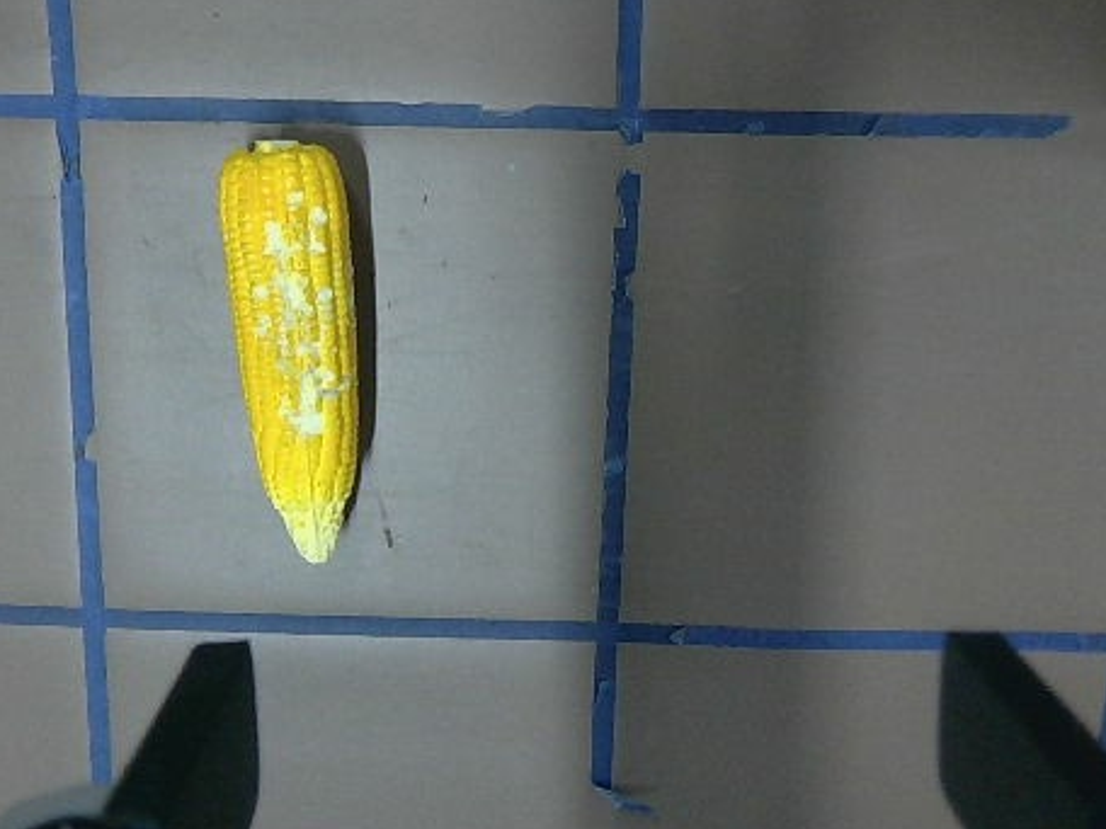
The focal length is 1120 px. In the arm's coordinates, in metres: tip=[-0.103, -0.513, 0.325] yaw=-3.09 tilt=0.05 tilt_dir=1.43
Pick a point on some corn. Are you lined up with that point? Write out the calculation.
Corn: at (282, 190)
Spot straight below the gripper: (542, 270)
Offset right in the picture: about -0.101 m
Offset up in the picture: about 0.041 m
Picture right, in the arm's axes = (cos(yaw), sin(yaw)) = (cos(-3.09), sin(-3.09)) = (-0.999, -0.052)
Picture up, in the arm's axes = (-sin(yaw), cos(yaw)) = (0.052, -0.999)
Move = offset right * picture right + offset up * picture up = -0.101 * (-0.999, -0.052) + 0.041 * (0.052, -0.999) = (0.103, -0.036) m
Goal = tip + move = (-0.103, -0.513) + (0.103, -0.036) = (0.000, -0.549) m
Distance to move = sqrt(0.103^2 + (-0.036)^2) = 0.109 m
Lined up (within 0.02 m)? 0.109 >= 0.02, so no
